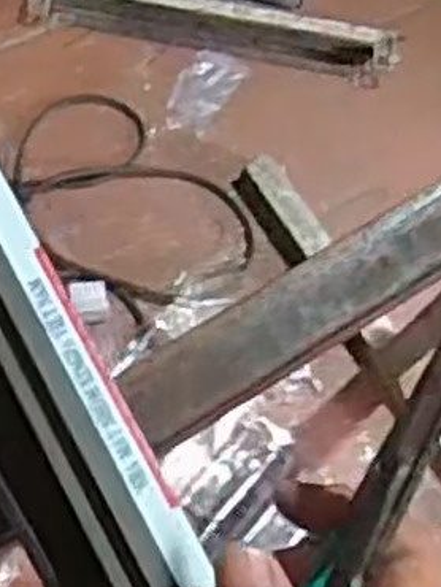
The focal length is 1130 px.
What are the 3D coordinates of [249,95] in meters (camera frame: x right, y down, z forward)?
(0.039, -0.265, 1.516)

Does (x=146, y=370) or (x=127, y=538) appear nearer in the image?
(x=127, y=538)

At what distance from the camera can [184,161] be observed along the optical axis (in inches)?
56.92

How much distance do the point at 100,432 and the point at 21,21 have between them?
3.706 ft

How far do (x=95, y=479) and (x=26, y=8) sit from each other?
1145mm

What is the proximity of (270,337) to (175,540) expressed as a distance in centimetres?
12.2

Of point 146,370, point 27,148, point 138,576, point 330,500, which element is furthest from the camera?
point 27,148

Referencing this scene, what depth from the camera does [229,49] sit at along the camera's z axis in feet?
4.936

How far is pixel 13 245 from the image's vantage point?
0.470 meters

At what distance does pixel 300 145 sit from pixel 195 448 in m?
0.450

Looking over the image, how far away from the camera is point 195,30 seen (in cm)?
149.4

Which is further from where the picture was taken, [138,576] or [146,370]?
[146,370]

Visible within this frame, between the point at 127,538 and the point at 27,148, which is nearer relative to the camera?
the point at 127,538

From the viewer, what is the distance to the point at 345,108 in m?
1.517

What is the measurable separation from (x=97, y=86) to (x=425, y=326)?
0.515m

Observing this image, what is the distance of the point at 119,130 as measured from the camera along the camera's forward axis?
1448 millimetres

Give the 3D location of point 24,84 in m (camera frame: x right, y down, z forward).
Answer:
(-0.257, -0.274, 1.460)

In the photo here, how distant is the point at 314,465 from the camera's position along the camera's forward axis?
136.8cm

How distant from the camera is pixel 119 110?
145.6 centimetres

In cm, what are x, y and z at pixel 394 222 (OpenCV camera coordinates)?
(8.2, -3.4, 55.0)

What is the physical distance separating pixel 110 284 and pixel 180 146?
20.5 cm

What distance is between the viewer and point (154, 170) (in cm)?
144.0

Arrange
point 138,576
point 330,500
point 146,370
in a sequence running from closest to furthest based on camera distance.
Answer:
point 330,500 → point 138,576 → point 146,370
